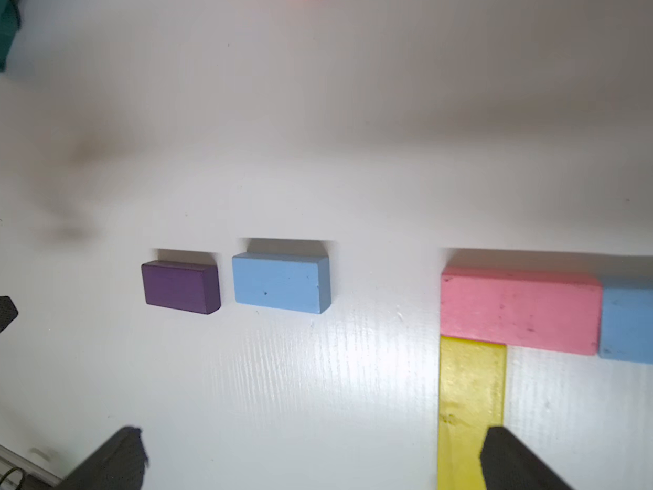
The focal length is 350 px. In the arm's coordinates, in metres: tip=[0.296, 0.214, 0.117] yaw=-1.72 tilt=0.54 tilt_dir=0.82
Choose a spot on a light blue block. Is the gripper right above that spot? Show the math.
Light blue block: pixel (283, 281)
Spot straight below the gripper: (396, 322)
Offset right in the image ≈ -0.062 m
Offset up in the image ≈ 0.017 m
Image right, in the arm's axes = (cos(yaw), sin(yaw)) = (cos(-1.72), sin(-1.72)) = (-0.149, -0.989)
Image up, in the arm's axes = (-sin(yaw), cos(yaw)) = (0.989, -0.149)
Move = offset right * image right + offset up * image up = -0.062 * (-0.149, -0.989) + 0.017 * (0.989, -0.149) = (0.026, 0.059) m
Goal = tip + move = (0.296, 0.214) + (0.026, 0.059) = (0.322, 0.273) m
Length of the move = sqrt(0.026^2 + 0.059^2) = 0.064 m
Lined up (within 0.02 m)? 0.064 >= 0.02, so no
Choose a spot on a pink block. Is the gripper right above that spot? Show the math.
Pink block: pixel (538, 310)
Spot straight below the gripper: (396, 322)
Offset right in the image ≈ 0.062 m
Offset up in the image ≈ 0.020 m
Image right, in the arm's axes = (cos(yaw), sin(yaw)) = (cos(-1.72), sin(-1.72)) = (-0.149, -0.989)
Image up, in the arm's axes = (-sin(yaw), cos(yaw)) = (0.989, -0.149)
Move = offset right * image right + offset up * image up = 0.062 * (-0.149, -0.989) + 0.020 * (0.989, -0.149) = (0.011, -0.064) m
Goal = tip + move = (0.296, 0.214) + (0.011, -0.064) = (0.307, 0.150) m
Length of the move = sqrt(0.011^2 + (-0.064)^2) = 0.065 m
Lined up (within 0.02 m)? 0.065 >= 0.02, so no
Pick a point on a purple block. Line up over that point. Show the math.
Purple block: pixel (182, 286)
Spot straight below the gripper: (396, 322)
Offset right in the image ≈ -0.140 m
Offset up in the image ≈ 0.005 m
Image right, in the arm's axes = (cos(yaw), sin(yaw)) = (cos(-1.72), sin(-1.72)) = (-0.149, -0.989)
Image up, in the arm's axes = (-sin(yaw), cos(yaw)) = (0.989, -0.149)
Move = offset right * image right + offset up * image up = -0.140 * (-0.149, -0.989) + 0.005 * (0.989, -0.149) = (0.026, 0.138) m
Goal = tip + move = (0.296, 0.214) + (0.026, 0.138) = (0.322, 0.352) m
Length of the move = sqrt(0.026^2 + 0.138^2) = 0.140 m
Lined up already (within 0.02 m)? 0.140 >= 0.02, so no
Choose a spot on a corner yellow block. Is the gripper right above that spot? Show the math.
Corner yellow block: pixel (472, 362)
Spot straight below the gripper: (396, 322)
Offset right in the image ≈ 0.039 m
Offset up in the image ≈ -0.008 m
Image right, in the arm's axes = (cos(yaw), sin(yaw)) = (cos(-1.72), sin(-1.72)) = (-0.149, -0.989)
Image up, in the arm's axes = (-sin(yaw), cos(yaw)) = (0.989, -0.149)
Move = offset right * image right + offset up * image up = 0.039 * (-0.149, -0.989) + (-0.008) * (0.989, -0.149) = (-0.014, -0.037) m
Goal = tip + move = (0.296, 0.214) + (-0.014, -0.037) = (0.282, 0.177) m
Length of the move = sqrt((-0.014)^2 + (-0.037)^2) = 0.040 m
Lined up (within 0.02 m)? 0.040 >= 0.02, so no
